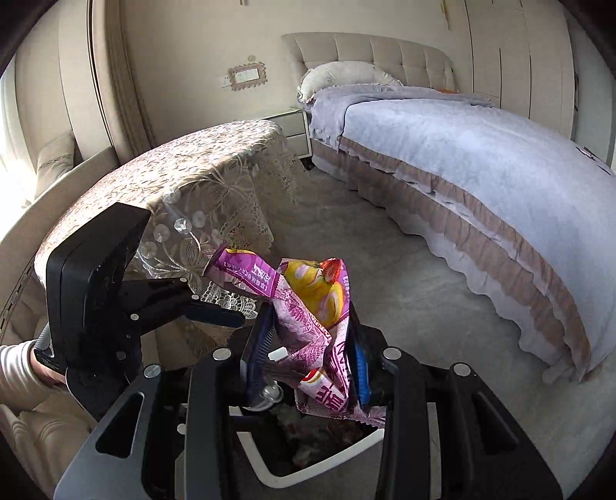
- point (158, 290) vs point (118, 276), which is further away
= point (158, 290)
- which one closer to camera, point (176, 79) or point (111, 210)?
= point (111, 210)
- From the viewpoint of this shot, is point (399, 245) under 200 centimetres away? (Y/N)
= Y
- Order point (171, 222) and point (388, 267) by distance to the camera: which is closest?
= point (171, 222)
